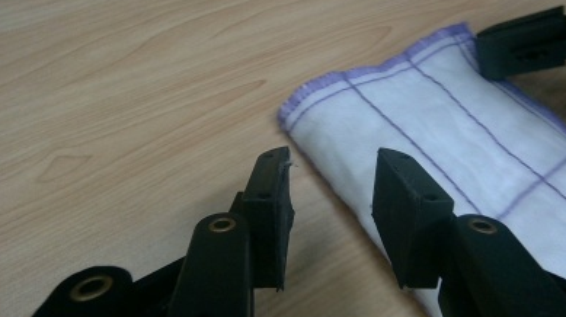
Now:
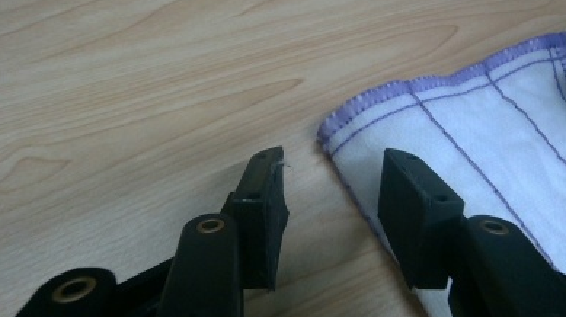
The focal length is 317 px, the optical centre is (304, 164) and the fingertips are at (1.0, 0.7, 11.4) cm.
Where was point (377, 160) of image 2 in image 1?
[322, 130]
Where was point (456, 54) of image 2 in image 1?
[389, 48]
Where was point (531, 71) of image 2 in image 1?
[445, 53]
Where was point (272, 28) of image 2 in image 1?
[239, 44]
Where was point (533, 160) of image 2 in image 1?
[446, 118]
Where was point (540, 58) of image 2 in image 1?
[449, 43]
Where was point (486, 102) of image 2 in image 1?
[409, 80]
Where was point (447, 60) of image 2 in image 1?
[382, 54]
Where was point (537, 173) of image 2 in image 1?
[449, 127]
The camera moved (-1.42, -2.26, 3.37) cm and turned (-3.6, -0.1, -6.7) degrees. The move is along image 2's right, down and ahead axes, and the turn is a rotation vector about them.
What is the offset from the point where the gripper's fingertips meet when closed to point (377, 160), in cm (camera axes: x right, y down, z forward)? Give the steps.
Same point in image 1: (322, 130)
Lens distortion: small
Without the rotation = (322, 130) rotated by (3.6, 0.1, 6.7) degrees = (328, 112)
Parallax in x = 328 - 377 = -49 px
Pixels from centre = 328 - 304 = 24 px
Depth = (focal length · move right - pixels from centre · move ahead) / parallax = (317 · (-1.42) - 24 · 3.37) / (-49) = (-450.14 - 80.88) / (-49) = -531.02 / (-49) = 10.8 cm
Right of the camera = (x - centre x) · depth / focal length = (377 - 304) · 10.8 / 317 = 2.5 cm
Down from the camera = (y - centre y) · depth / focal length = (160 - 164) · 10.8 / 317 = -0.1 cm
Offset = (right, down, depth) - fingertips = (2.5, -0.1, 10.8) - (1.0, 0.7, 11.4) = (1.5, -0.8, -0.6) cm
Is that point where the fingertips would close? maybe
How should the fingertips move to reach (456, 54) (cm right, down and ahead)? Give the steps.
Same point in image 1: (389, 48)
Lens distortion: small
Without the rotation = (389, 48) rotated by (3.6, 0.1, 6.7) degrees = (406, 36)
Parallax in x = 406 - 456 = -50 px
Pixels from centre = 406 - 304 = 102 px
Depth = (focal length · move right - pixels from centre · move ahead) / parallax = (317 · (-1.42) - 102 · 3.37) / (-50) = (-450.14 - 343.74) / (-50) = -793.88 / (-50) = 15.9 cm
Right of the camera = (x - centre x) · depth / focal length = (456 - 304) · 15.9 / 317 = 7.6 cm
Down from the camera = (y - centre y) · depth / focal length = (54 - 164) · 15.9 / 317 = -5.5 cm
Offset = (right, down, depth) - fingertips = (7.6, -5.5, 15.9) - (1.0, 0.7, 11.4) = (6.6, -6.2, 4.5) cm
Is that point where the fingertips would close? no
